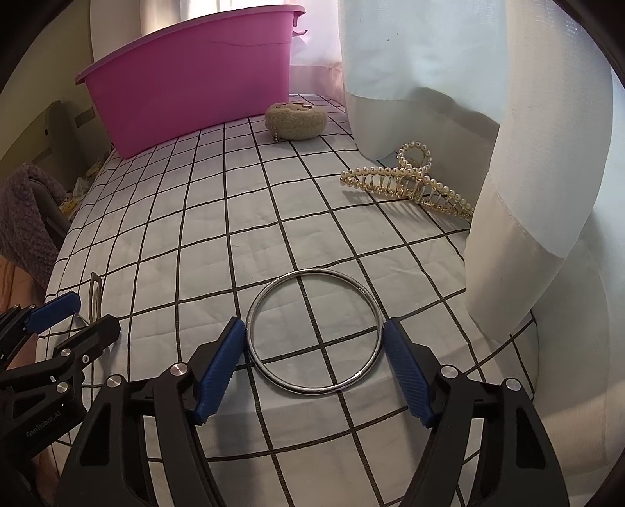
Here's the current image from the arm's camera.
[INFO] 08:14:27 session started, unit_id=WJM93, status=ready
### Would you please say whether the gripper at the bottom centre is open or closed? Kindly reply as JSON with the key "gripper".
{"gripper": "open"}

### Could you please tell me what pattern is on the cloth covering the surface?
The white cloth has a grid of black lines.

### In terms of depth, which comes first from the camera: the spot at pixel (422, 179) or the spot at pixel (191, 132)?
spot at pixel (422, 179)

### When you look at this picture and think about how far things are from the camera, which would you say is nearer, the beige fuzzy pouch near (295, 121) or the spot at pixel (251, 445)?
spot at pixel (251, 445)

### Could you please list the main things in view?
Pink tub, beige fuzzy object, pearl hair clip, metal ring, white curtain, gripper jaws

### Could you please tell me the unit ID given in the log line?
WJM93

